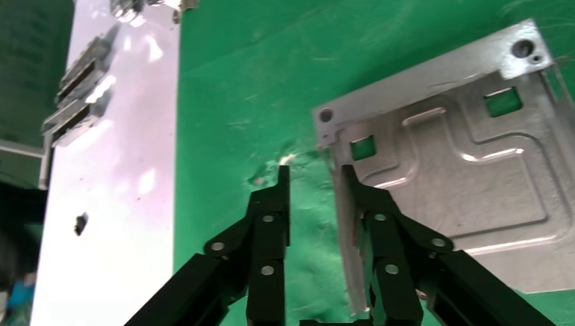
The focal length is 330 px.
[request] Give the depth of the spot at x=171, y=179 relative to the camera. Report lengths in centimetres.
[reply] 44.0 centimetres
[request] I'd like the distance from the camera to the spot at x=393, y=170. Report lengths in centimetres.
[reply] 18.4 centimetres
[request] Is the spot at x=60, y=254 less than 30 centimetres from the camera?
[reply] Nope
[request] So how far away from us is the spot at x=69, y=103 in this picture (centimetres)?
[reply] 62.2 centimetres
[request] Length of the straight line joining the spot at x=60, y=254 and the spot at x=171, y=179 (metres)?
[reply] 0.277 metres
